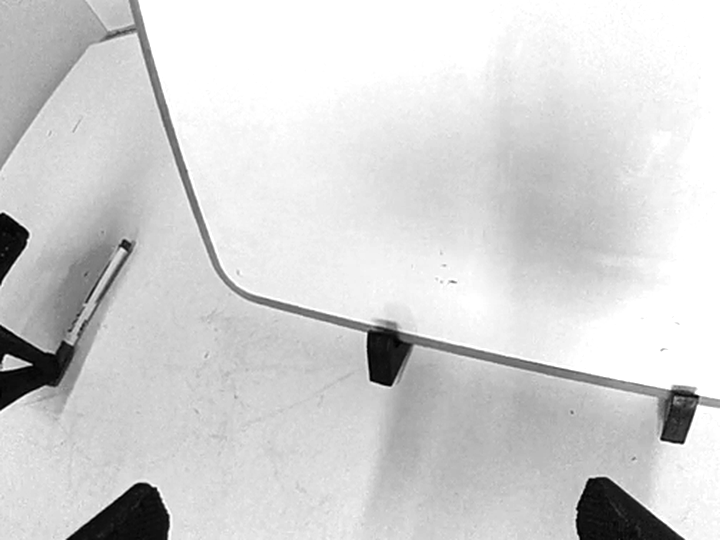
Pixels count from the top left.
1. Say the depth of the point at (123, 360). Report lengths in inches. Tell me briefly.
Its depth is about 13.3 inches.
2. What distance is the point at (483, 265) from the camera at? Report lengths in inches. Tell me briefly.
That's 8.1 inches.
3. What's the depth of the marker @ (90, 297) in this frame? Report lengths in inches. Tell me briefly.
That's 14.8 inches.
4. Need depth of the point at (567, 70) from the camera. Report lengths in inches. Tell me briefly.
Roughly 5.5 inches from the viewpoint.
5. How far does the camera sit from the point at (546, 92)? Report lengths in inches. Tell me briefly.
It's roughly 5.8 inches from the lens.
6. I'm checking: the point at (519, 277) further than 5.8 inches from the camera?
Yes
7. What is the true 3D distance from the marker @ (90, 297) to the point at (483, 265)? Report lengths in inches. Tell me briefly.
My estimate is 13.0 inches.
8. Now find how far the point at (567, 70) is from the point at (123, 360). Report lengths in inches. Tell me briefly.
About 13.4 inches, straight-line.
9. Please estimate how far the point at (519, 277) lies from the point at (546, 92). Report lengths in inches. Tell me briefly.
Just about 3.2 inches.
